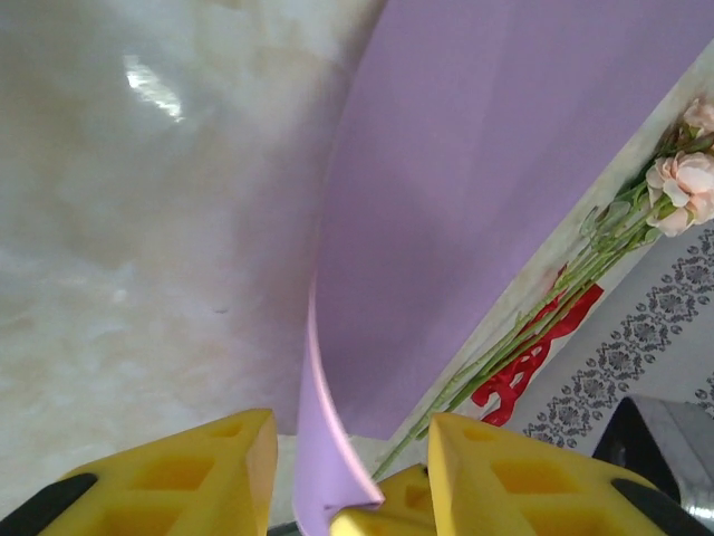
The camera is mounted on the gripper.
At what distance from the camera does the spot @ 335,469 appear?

approx. 148 millimetres

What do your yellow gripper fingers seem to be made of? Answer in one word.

Plastic

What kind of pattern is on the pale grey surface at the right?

It has bands of dark, ornate floral-looking motifs.

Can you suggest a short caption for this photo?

Gripper holding a purple sheet beside flowers

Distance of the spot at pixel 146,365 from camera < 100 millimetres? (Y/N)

N

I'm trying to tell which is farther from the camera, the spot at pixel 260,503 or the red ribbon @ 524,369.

the red ribbon @ 524,369

